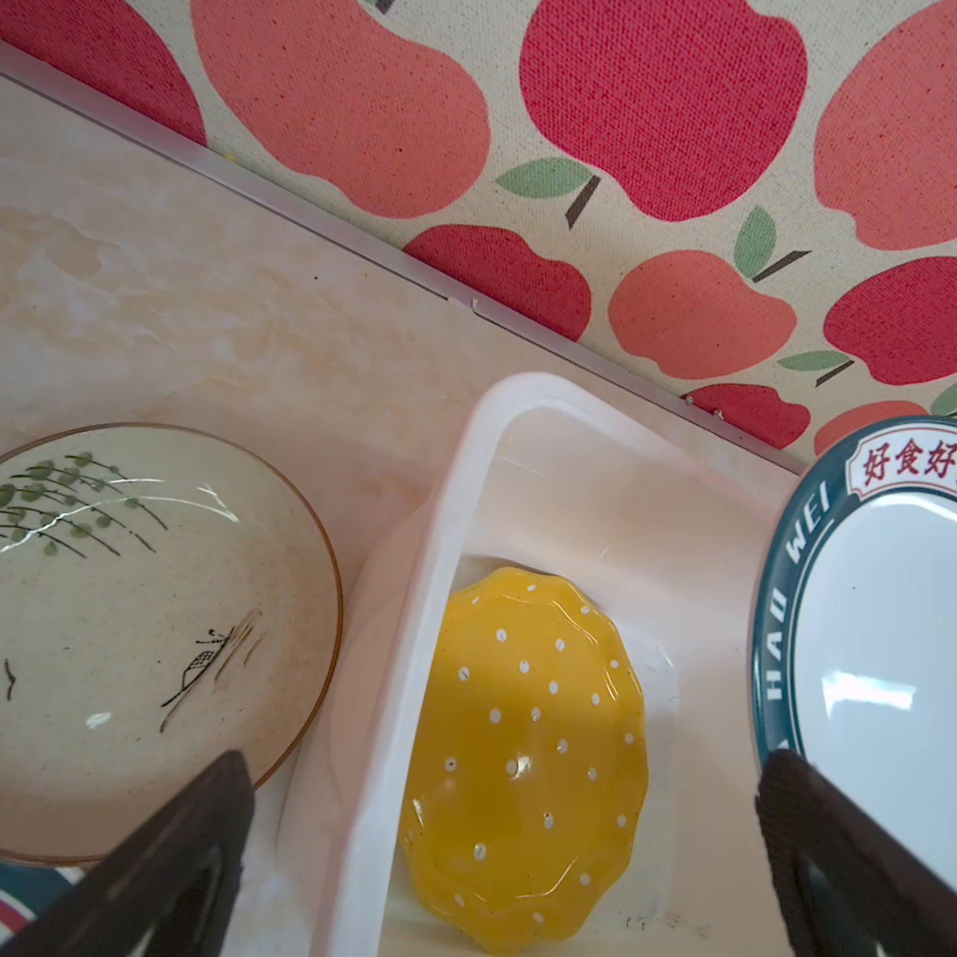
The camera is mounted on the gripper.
Q1. Suppose the yellow plate seen at (528, 769) doesn't move. Would the lettered plate seen at (953, 629) have to travel farther from the camera or closer to the camera to reach it?
A1. farther

Q2. If someone slid the cream plant-print plate seen at (102, 612) over to the yellow plate seen at (528, 769), would it travel up or down in the frame?
A2. down

Q3. For a robot that picked up the lettered plate seen at (953, 629), which way would it carry it to reach the yellow plate seen at (528, 769), left or right in the frame?
A3. left

Q4. If we want the gripper closer to the cream plant-print plate seen at (102, 612), do we nudge it right or left?
A4. left

Q5. Would 9.8 cm of travel straight ahead put the fingertips further forward than the cream plant-print plate seen at (102, 612)?
A5. nope

